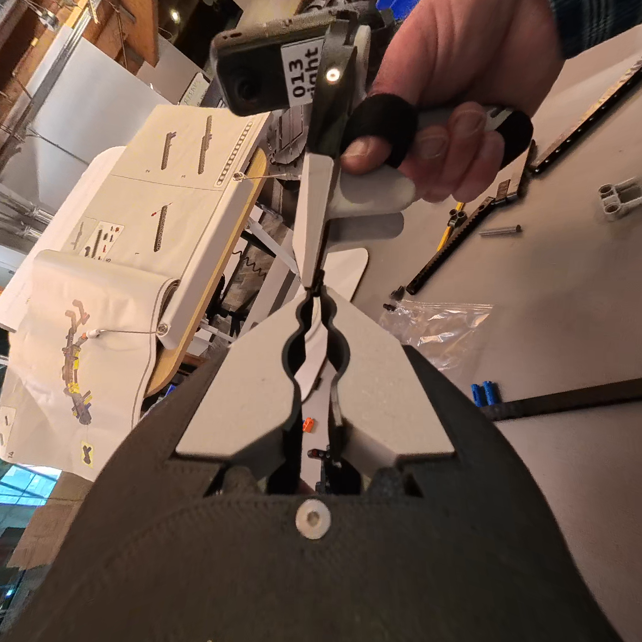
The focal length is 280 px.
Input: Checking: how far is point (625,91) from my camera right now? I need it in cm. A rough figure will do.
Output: Estimated at 20 cm.
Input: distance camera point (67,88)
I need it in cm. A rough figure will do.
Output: 342 cm from the camera.
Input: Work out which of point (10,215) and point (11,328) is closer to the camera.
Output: Point (11,328), by the look of it.
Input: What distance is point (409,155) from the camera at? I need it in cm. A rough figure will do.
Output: Close to 16 cm.
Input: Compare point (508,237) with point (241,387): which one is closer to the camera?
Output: The nearer one is point (241,387).
